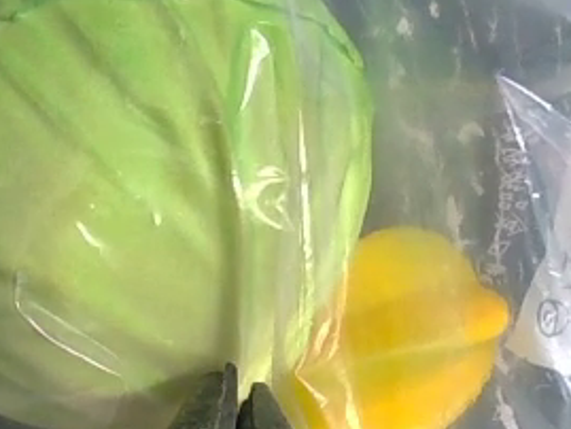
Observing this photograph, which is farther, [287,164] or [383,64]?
[383,64]

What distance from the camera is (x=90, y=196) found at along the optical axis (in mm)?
140

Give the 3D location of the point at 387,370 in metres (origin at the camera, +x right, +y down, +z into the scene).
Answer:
(0.026, 0.040, 0.210)

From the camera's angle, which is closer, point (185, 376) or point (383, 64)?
point (185, 376)

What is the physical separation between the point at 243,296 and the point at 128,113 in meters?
0.037

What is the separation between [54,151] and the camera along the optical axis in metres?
0.140

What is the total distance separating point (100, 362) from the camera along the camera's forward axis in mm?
140

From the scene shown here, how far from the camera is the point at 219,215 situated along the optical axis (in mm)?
145

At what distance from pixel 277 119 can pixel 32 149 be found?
0.044 m

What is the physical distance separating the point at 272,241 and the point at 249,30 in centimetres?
3.8

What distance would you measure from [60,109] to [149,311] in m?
0.037

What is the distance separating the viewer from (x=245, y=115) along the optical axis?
150mm

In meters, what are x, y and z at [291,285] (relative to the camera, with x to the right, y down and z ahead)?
(0.001, 0.013, 0.153)

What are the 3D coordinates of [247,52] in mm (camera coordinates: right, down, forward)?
(-7, -29, 153)

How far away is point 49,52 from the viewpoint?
0.143 meters

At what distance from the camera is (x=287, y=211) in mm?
154

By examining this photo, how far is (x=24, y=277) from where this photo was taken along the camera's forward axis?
138 mm

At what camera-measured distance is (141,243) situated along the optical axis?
5.55 inches

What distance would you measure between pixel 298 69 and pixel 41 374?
7.3cm

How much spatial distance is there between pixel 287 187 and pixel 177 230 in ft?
0.077

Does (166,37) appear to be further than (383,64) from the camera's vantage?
No
